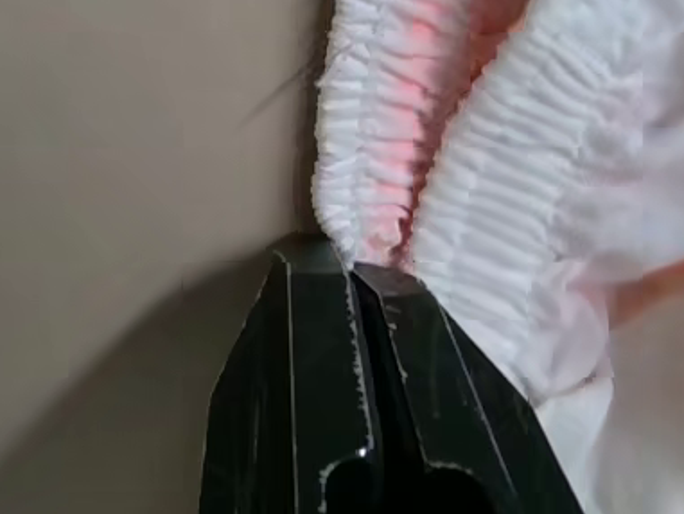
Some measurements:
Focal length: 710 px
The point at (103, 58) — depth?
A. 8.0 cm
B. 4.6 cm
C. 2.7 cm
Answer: A
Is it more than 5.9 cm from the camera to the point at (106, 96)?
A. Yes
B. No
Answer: A
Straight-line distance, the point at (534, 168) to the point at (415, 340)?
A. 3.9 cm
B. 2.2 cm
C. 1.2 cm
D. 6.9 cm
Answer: A
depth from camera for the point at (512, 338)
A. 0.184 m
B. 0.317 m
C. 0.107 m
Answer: C
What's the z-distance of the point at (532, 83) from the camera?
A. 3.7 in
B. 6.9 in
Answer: A
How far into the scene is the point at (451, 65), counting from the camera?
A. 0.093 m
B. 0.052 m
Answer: A
